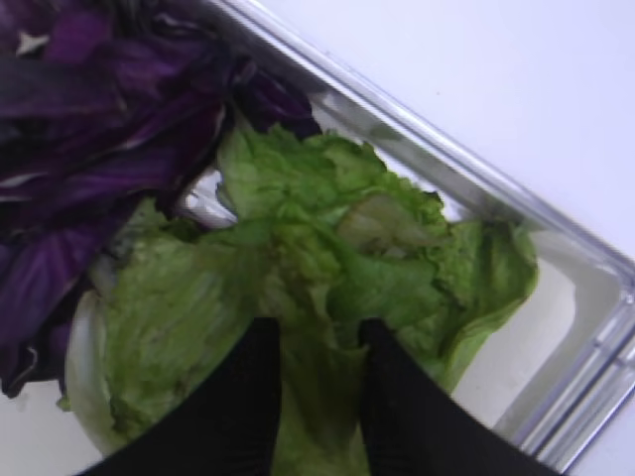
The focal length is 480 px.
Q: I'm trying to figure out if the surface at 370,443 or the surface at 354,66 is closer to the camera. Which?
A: I'd say the surface at 370,443.
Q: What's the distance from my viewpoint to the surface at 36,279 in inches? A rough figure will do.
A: I'd say 5 inches.
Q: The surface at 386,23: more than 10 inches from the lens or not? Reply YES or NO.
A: NO
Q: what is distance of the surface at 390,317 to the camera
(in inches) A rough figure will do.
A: 5 inches, roughly.
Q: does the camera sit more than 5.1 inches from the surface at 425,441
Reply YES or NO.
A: NO
